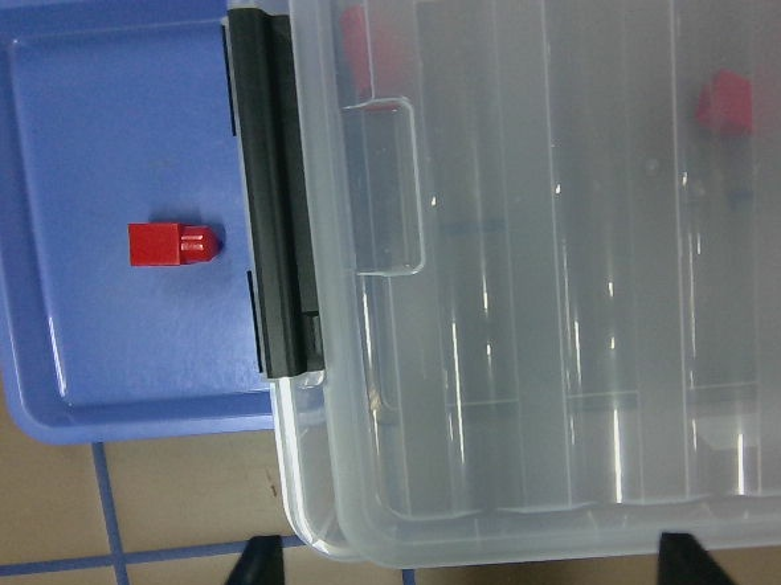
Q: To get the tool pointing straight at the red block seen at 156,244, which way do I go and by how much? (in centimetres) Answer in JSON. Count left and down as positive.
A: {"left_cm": 21.0, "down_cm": -8.2}
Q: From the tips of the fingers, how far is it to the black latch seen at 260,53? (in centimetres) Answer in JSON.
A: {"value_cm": 24.9}
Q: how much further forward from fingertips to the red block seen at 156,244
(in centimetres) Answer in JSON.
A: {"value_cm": 29.8}
